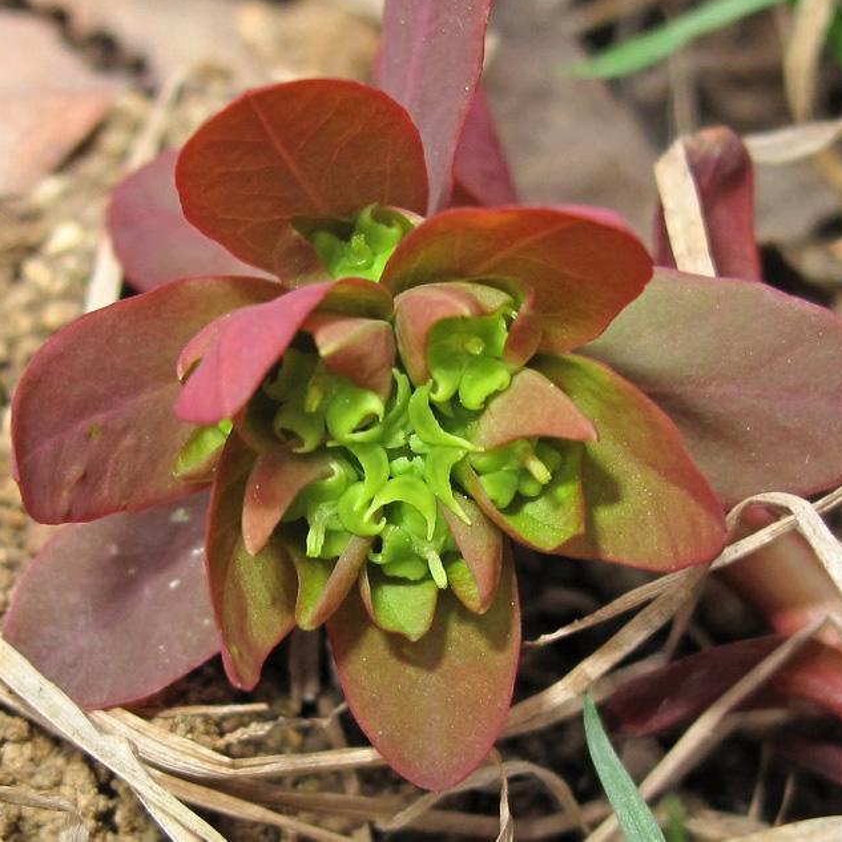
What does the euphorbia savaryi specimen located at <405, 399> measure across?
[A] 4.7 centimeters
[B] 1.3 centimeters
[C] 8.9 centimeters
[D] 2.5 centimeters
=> A
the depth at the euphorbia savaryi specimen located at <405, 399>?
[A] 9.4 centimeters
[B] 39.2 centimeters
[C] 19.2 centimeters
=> A
